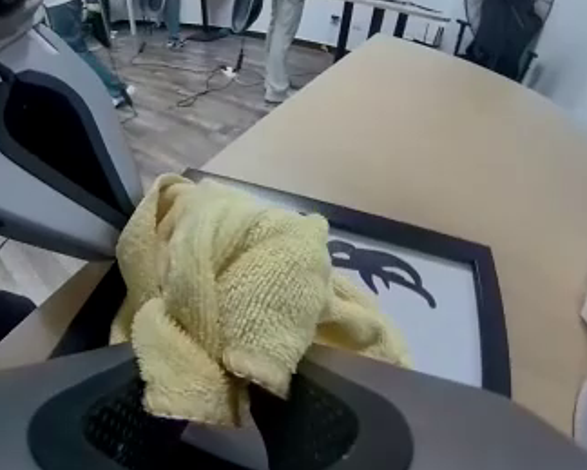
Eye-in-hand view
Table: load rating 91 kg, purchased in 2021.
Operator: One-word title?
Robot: Wiping
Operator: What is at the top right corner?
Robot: A black office chair
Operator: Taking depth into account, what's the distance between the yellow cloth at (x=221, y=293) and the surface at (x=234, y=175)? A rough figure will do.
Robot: approximately 5 in
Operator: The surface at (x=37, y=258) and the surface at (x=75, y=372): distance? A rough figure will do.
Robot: approximately 47 in
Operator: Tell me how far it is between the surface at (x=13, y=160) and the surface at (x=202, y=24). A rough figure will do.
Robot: approximately 155 in
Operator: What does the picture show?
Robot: A robot gripper holds a yellow cloth over a dark-framed whiteboard with black marker strokes on a light wooden table, with people standing in the background.
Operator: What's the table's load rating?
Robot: The table's load rating is 91 kg.
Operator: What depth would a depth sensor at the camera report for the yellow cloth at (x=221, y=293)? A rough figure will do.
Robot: approximately 3 in
